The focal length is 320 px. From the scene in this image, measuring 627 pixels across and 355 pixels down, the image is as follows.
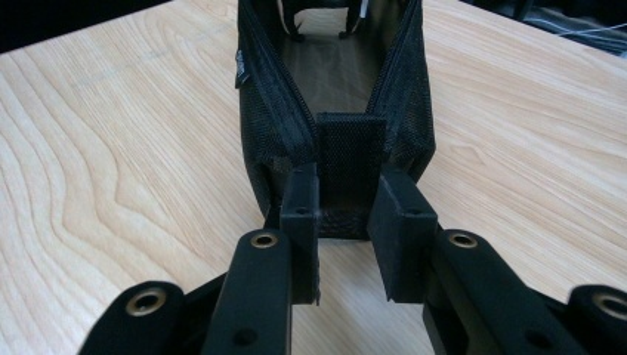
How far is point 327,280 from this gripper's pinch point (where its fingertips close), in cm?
4.9

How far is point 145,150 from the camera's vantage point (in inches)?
7.46

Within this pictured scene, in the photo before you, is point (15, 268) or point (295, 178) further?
point (15, 268)

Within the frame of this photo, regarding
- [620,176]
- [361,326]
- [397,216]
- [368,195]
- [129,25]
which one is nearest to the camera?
[397,216]

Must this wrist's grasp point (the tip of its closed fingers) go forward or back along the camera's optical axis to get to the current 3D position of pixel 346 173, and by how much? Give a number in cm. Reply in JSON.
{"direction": "back", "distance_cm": 1.7}

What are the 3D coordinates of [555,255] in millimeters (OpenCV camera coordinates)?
(114, 37, 150)

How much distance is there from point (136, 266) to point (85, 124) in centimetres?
11.4

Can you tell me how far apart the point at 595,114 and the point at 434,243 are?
22.5cm

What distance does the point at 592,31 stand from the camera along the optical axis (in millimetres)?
1466

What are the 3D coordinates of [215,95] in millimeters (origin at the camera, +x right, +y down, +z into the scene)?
(-68, -57, 223)

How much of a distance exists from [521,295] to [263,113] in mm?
86

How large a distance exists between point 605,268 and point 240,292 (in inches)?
6.85

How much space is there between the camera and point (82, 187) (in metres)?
0.172

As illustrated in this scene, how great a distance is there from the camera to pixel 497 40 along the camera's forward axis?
27.9 centimetres

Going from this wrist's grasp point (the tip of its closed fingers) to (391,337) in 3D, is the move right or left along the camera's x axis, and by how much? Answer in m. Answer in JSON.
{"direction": "right", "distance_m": 0.022}

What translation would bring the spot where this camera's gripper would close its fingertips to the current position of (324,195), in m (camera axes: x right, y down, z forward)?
(-0.005, -0.001, -0.014)

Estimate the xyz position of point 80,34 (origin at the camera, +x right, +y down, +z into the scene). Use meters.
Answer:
(-0.199, -0.122, 0.273)

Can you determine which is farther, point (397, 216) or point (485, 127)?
point (485, 127)

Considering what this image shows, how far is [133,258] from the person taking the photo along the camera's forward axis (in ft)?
0.480

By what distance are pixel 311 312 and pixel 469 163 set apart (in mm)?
124

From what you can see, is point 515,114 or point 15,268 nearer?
point 15,268

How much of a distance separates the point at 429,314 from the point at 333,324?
0.214 ft

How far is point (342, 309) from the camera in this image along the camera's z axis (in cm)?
13.3

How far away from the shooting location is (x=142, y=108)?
21.3cm

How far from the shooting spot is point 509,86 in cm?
23.6

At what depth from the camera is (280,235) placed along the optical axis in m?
0.074

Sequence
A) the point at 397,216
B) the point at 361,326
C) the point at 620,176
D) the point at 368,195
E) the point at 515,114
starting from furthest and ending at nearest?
1. the point at 515,114
2. the point at 620,176
3. the point at 361,326
4. the point at 368,195
5. the point at 397,216
